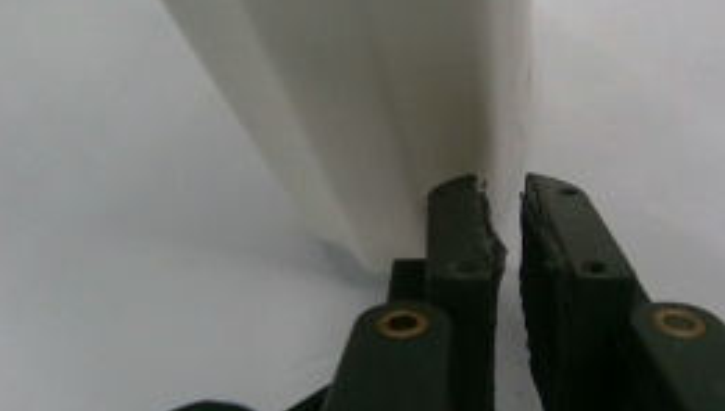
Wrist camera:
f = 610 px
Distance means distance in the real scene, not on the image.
**how far away is the spot at [115, 384] from the spot at [434, 323]**
3.5 inches

**how far away is the spot at [520, 390] from the spot at [195, 212]**
3.3 inches

**how far away is the spot at [693, 143] from the spot at [95, 129]**
5.8 inches

**what's the gap in depth from the spot at [115, 384] to the spot at [95, 129]**
1.4 inches

**Give me the range from the camera to the spot at [434, 323].**
2.7 inches

**In this picture, how far from the camera is the spot at [195, 212]?**
5.8 inches

**Depth-wise, which is further back, the spot at [137, 356] or the spot at [520, 390]?**
The spot at [137, 356]

